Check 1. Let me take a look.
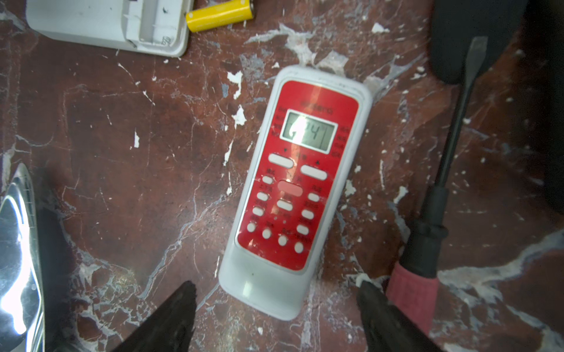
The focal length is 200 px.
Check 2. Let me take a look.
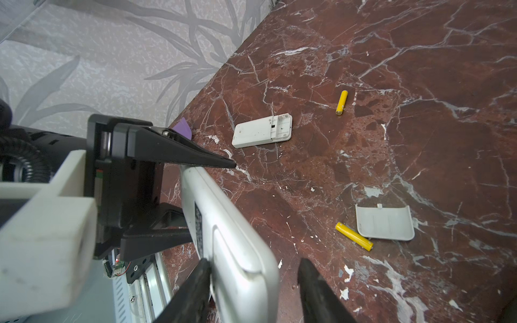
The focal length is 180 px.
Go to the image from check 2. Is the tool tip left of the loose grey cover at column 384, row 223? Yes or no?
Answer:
Yes
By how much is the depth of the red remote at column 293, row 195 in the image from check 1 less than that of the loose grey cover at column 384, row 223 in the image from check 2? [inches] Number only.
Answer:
4.4
